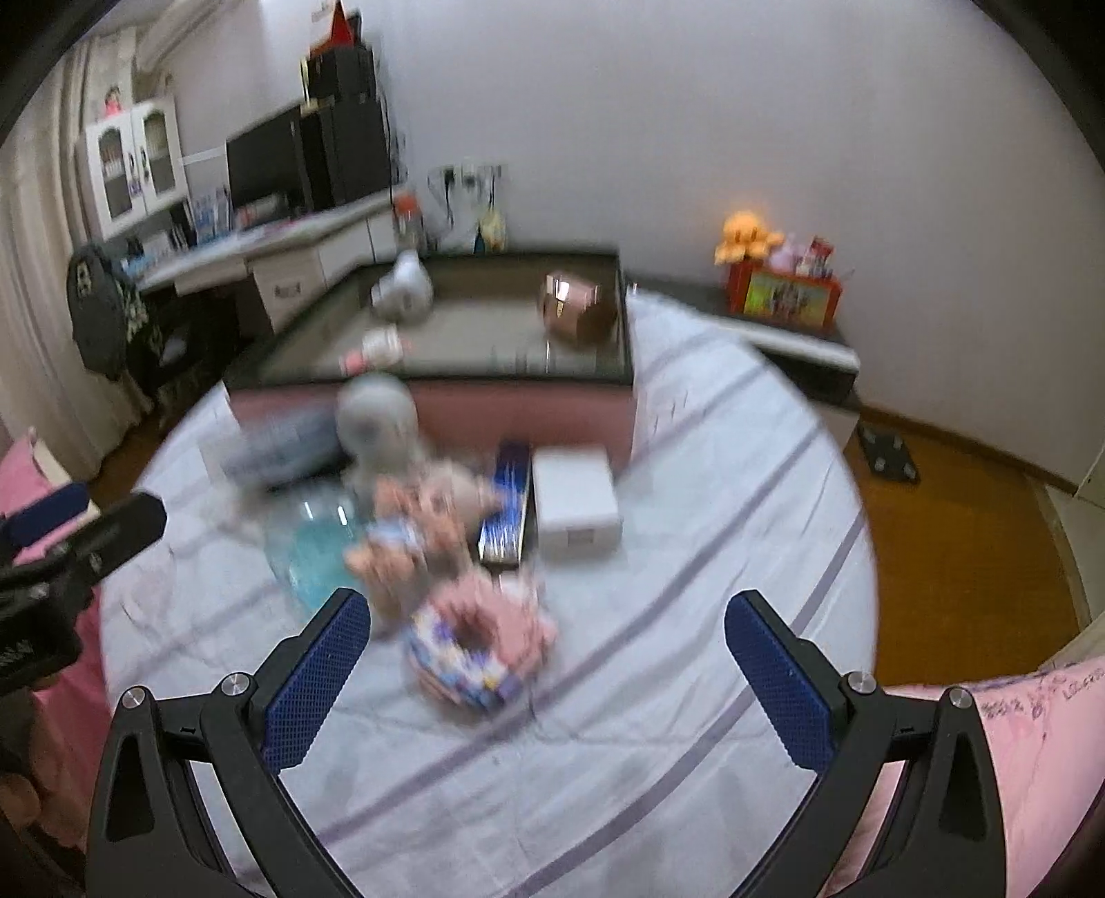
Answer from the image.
**Can the hand, opened 6 cm, get around the white box seen at 573,481?**
Yep.

